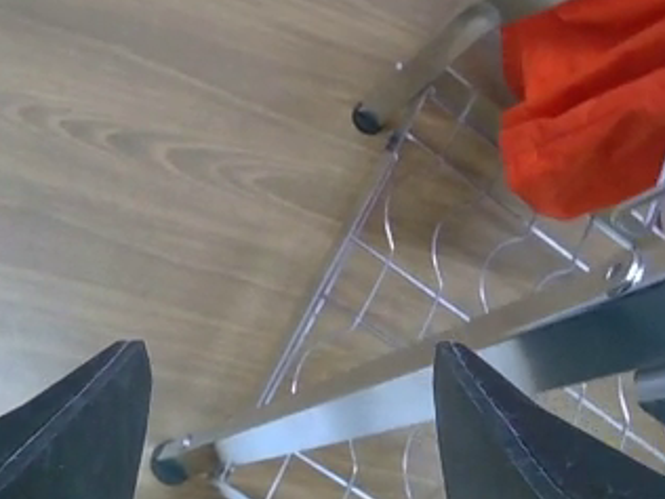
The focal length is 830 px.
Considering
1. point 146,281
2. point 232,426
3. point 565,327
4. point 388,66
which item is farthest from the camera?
point 388,66

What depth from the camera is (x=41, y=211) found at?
1.500 ft

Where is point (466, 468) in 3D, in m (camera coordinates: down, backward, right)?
(0.031, -0.117, 0.019)

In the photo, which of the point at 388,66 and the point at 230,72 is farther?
the point at 388,66

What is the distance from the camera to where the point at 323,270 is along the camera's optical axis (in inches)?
20.40

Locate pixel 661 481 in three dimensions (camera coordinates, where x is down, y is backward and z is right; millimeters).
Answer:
(24, -84, 34)

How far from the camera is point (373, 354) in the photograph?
0.516 metres

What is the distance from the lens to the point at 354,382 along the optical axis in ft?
0.764

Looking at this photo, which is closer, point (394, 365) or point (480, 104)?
point (394, 365)

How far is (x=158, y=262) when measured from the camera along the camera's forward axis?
0.476m

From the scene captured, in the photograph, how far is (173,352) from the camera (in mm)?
465

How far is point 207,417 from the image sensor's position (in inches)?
18.19

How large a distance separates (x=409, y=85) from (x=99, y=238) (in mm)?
208

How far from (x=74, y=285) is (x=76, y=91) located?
0.118 meters

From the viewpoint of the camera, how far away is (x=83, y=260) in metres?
0.459

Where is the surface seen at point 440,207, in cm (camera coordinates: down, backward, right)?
(-2.9, -56.7, 7.4)

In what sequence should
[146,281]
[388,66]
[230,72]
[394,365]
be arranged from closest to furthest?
[394,365], [146,281], [230,72], [388,66]

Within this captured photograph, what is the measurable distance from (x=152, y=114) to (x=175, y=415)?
0.181 meters

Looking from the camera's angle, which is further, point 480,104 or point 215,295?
point 480,104

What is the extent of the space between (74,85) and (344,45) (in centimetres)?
18.9

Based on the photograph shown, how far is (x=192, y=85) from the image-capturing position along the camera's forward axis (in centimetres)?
51.7

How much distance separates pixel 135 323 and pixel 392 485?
18.1 centimetres

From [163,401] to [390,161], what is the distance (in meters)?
0.219
